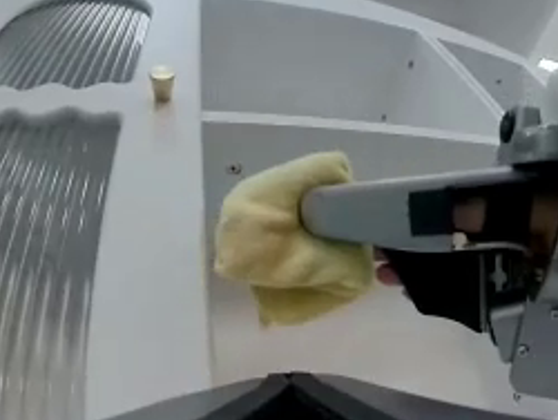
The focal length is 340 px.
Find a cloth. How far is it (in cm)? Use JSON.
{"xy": [289, 235], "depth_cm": 17.3}
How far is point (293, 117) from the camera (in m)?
0.30
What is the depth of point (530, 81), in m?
0.61
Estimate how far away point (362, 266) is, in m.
0.16
